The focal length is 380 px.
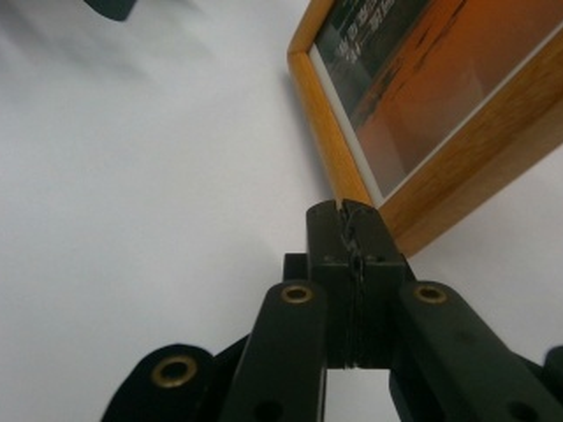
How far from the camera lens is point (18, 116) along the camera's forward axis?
0.187 m

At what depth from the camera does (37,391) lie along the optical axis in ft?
0.408

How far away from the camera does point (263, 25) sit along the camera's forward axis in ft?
0.739

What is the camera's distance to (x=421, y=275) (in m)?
0.140

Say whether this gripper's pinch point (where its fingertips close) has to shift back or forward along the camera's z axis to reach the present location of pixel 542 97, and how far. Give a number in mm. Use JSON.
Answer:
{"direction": "back", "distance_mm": 32}

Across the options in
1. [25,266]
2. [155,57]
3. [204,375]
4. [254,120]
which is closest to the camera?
[204,375]

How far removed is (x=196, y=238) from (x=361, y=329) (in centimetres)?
9.4

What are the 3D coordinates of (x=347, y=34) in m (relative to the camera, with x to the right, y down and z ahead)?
(0.027, -0.072, 0.153)

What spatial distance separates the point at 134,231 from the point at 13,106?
0.098 metres

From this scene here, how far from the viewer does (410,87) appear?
4.77 inches

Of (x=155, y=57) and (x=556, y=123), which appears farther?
(x=155, y=57)

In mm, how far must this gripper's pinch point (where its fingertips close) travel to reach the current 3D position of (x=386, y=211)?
17

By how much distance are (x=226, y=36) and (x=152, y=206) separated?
0.382 feet

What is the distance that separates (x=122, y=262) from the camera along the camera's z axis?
14.8 cm

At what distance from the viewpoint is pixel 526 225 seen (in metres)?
0.148

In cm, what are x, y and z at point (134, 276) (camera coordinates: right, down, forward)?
(-5.4, 2.4, 14.5)

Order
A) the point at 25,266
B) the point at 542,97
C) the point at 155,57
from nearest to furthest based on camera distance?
1. the point at 542,97
2. the point at 25,266
3. the point at 155,57

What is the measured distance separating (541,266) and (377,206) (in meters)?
0.073

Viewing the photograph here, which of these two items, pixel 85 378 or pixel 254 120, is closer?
pixel 85 378

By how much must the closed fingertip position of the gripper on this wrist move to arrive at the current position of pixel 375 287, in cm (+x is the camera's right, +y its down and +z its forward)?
(0.1, 0.8, -4.1)

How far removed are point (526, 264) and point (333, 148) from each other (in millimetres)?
87

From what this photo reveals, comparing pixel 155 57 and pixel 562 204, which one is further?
pixel 155 57

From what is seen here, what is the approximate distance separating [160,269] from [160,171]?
0.047 m

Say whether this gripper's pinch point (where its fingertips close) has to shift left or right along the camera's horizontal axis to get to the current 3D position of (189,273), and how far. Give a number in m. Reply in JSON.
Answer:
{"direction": "left", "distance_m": 0.051}

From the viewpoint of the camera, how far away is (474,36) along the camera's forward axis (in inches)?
3.93

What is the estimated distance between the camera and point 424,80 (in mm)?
116

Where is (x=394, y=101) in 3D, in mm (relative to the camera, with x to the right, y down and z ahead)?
(39, -37, 128)
